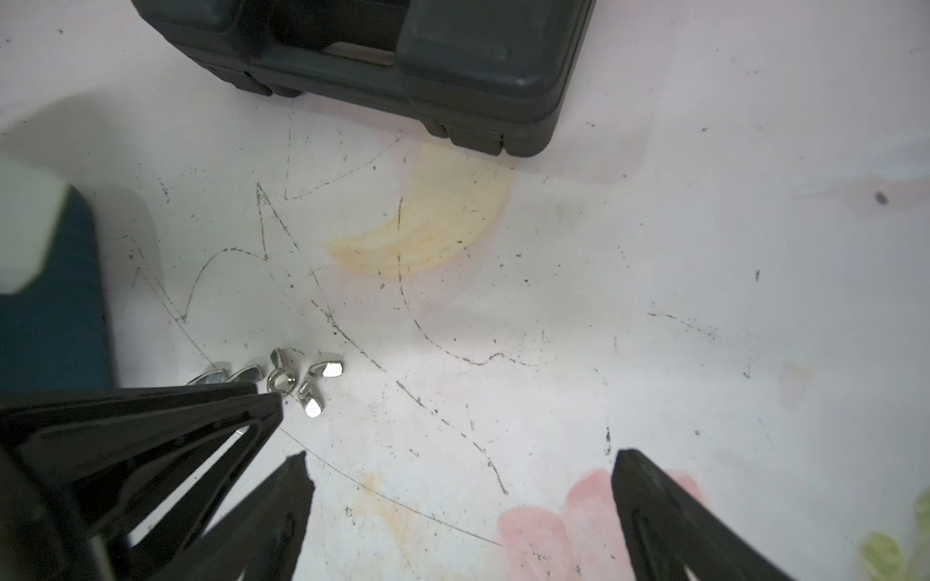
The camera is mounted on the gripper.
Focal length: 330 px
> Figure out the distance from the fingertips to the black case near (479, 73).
13.3 centimetres
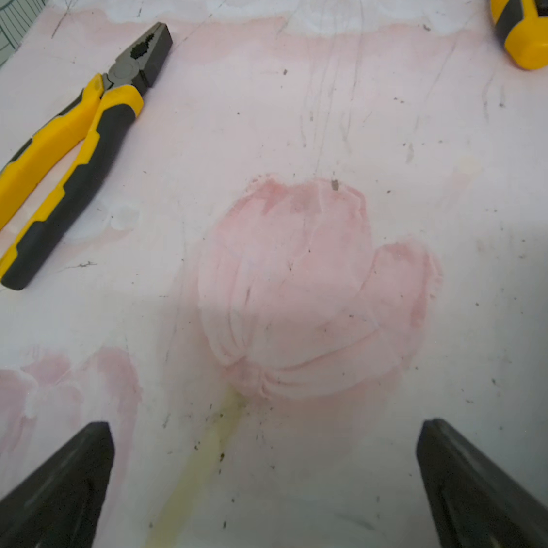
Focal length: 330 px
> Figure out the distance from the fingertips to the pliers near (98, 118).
18.5 centimetres
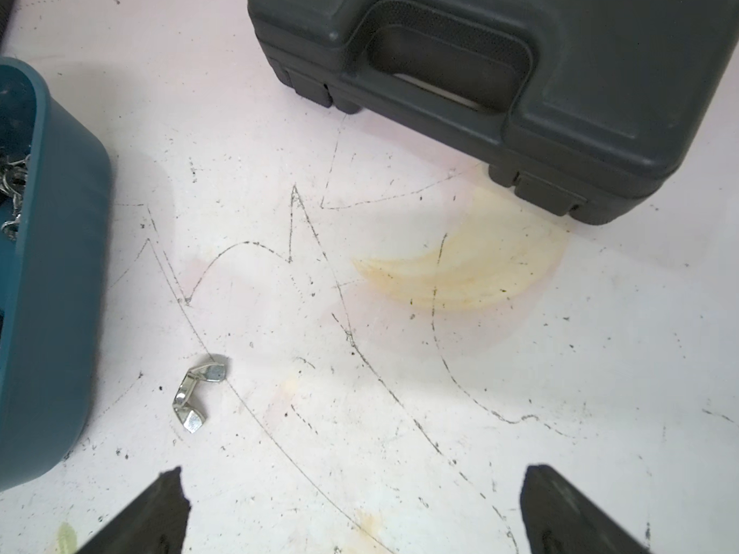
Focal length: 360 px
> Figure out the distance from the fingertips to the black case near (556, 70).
17.5 centimetres
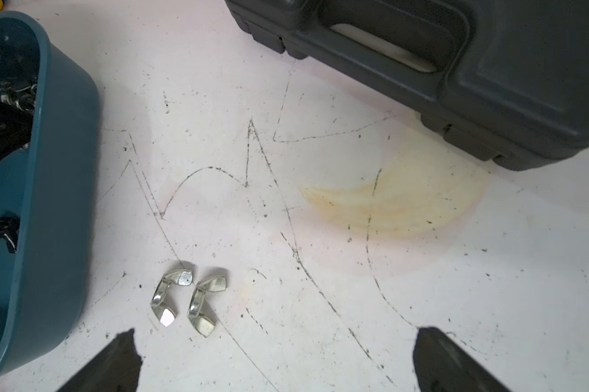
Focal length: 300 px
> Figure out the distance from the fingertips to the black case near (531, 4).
18.6 centimetres
